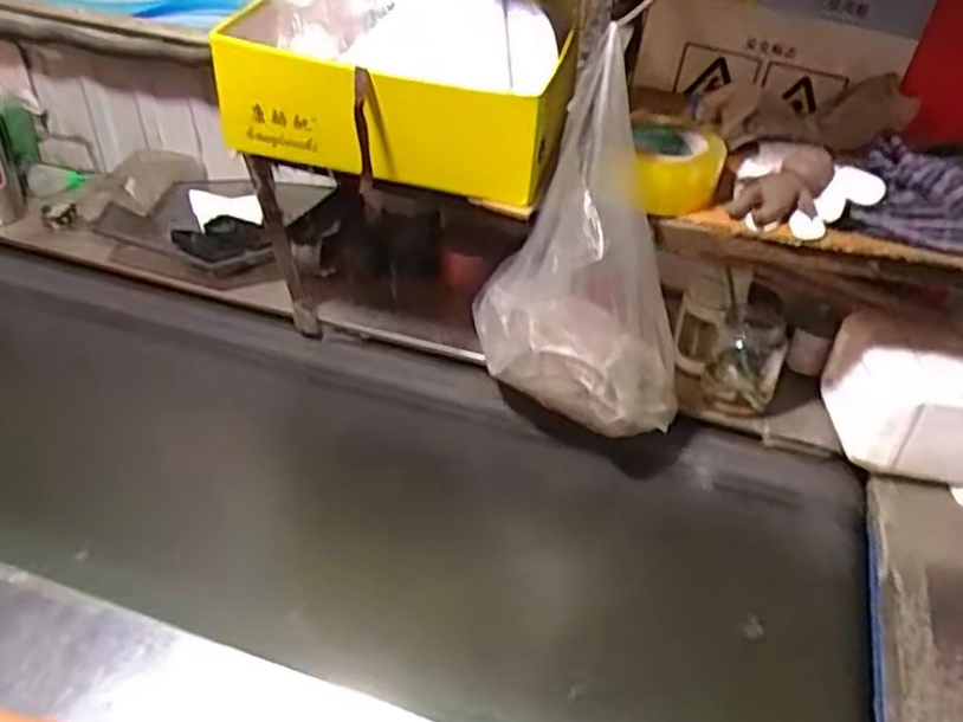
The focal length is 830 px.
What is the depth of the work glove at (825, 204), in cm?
84.0
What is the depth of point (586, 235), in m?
0.778
